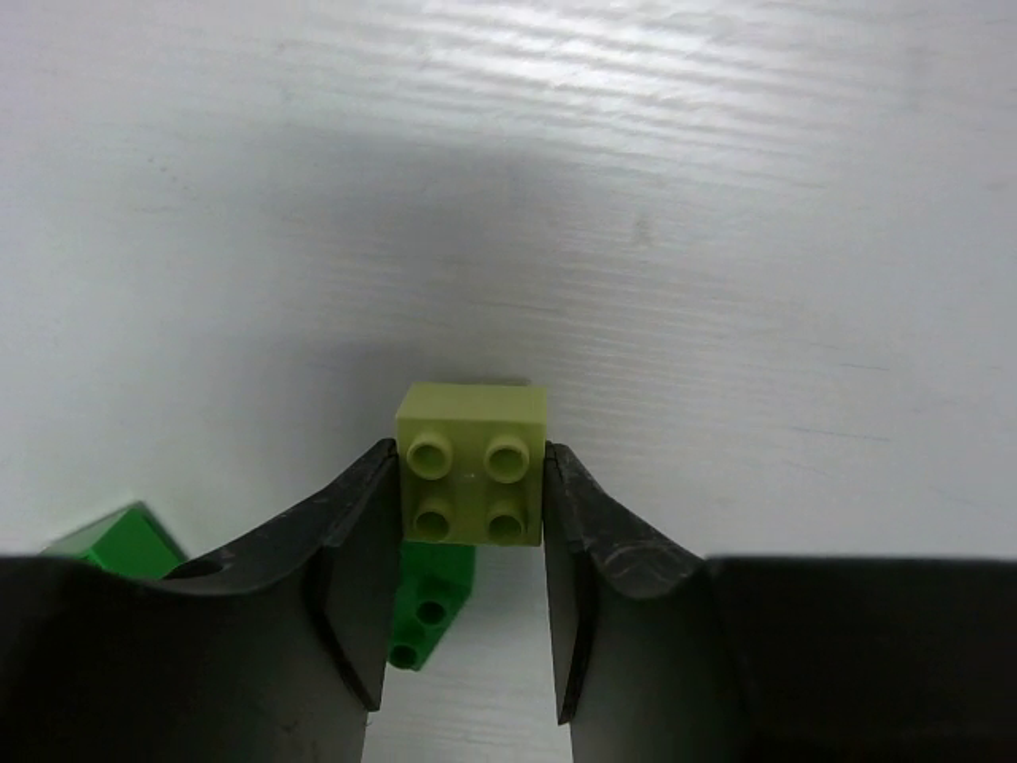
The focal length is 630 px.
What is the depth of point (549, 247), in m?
0.144
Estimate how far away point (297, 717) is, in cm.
7.3
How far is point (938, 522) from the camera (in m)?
0.170
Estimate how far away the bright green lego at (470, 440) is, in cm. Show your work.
Real span ≈ 3.6 cm
Opposite edges: (467, 544), (472, 385)
Apparent span = √((472 − 467)² + (544 − 385)²) = 159 px
Distance from the camera = focal length × real span / apparent span = 630 × 3.6 / 159 = 14.3 cm
